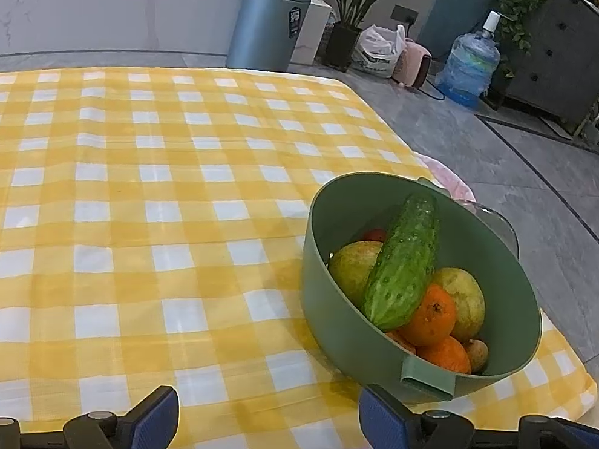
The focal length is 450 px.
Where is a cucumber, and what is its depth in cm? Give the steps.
Position in the image: (402, 272)
Opposite edges: (380, 251), (431, 275)
Span in the image = √((431 − 380)² + (275 − 251)²) = 56 px
True span ≈ 3.5 cm
Depth = focal length × true span ÷ span in the image = 450 × 3.5 ÷ 56 = 28.1 cm
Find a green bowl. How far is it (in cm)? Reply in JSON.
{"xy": [355, 204], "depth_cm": 36.0}
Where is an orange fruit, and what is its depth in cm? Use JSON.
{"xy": [432, 321], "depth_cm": 28.2}
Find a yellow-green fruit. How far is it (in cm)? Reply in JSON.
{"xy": [459, 283], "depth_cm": 32.7}
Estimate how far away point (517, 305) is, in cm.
33.0
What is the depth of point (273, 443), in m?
0.26
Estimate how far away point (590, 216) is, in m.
1.85
